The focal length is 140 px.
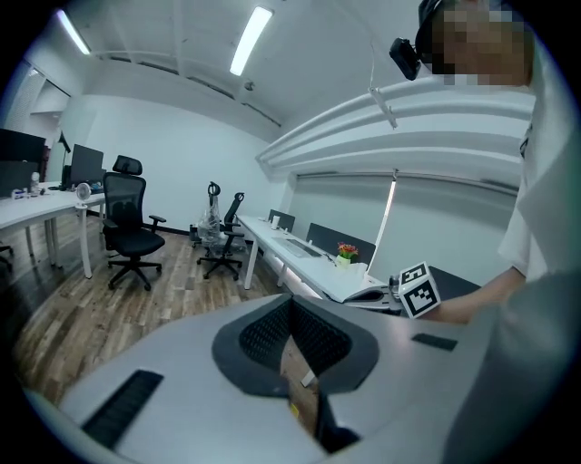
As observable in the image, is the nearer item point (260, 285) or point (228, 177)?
point (260, 285)

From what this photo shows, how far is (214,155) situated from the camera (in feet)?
7.913

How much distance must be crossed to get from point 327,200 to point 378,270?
3.753ft

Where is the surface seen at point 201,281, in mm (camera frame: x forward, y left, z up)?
(1418, 1073, -623)

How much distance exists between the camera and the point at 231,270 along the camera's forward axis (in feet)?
5.715

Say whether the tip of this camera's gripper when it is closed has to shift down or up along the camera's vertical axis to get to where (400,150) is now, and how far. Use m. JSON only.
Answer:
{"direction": "up", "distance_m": 0.780}

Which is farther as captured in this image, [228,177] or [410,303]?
[228,177]

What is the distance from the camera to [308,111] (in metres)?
2.232

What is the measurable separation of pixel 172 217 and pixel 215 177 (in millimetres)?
1210

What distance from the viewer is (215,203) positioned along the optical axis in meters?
1.586

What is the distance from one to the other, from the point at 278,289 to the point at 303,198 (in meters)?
1.551

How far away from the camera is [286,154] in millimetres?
2445

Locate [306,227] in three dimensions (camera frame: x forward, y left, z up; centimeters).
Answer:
(218.2, -24.7, 2.5)

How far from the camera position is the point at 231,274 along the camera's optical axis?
182.3 cm

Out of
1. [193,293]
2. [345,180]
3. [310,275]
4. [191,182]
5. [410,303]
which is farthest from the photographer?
[191,182]

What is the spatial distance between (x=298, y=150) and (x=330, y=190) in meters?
0.941

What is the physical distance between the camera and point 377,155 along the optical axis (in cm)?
116.5

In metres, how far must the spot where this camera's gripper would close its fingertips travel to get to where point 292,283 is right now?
2.058

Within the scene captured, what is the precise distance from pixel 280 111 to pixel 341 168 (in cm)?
247.2

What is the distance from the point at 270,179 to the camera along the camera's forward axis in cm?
318.7

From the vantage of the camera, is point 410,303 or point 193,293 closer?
point 410,303

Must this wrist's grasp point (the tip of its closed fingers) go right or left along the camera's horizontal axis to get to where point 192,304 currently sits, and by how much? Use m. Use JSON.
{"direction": "left", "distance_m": 0.942}

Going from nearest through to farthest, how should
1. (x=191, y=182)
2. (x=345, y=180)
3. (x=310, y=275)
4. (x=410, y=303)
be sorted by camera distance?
(x=410, y=303) → (x=310, y=275) → (x=345, y=180) → (x=191, y=182)

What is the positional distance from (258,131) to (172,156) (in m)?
1.927

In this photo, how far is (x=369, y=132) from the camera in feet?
3.665

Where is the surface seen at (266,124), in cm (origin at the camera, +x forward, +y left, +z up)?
(281.9, 58.8, 253.6)

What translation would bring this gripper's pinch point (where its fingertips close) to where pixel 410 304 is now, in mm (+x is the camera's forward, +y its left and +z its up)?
(62, -195, -74)
